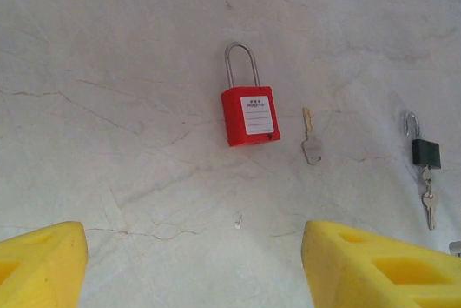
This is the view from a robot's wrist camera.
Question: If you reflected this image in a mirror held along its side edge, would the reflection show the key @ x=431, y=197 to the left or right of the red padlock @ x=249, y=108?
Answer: left

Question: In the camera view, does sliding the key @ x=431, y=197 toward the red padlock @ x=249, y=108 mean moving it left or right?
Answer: left

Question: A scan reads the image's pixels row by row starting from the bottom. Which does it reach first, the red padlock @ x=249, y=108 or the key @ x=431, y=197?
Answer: the key

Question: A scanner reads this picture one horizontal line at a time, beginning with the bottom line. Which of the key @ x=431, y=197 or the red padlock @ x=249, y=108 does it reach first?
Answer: the key

